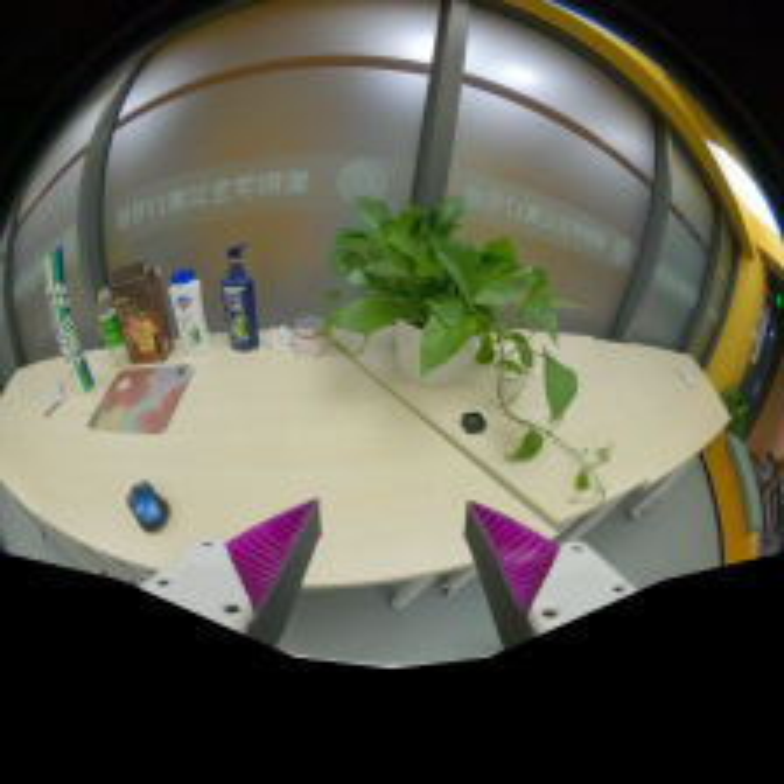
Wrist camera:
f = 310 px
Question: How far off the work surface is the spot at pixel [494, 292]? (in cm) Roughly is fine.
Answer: 23 centimetres.

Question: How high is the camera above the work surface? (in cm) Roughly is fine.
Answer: 38 centimetres.

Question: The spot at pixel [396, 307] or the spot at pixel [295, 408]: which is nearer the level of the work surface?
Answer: The spot at pixel [295, 408].

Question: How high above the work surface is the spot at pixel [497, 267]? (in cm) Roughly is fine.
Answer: 27 centimetres.

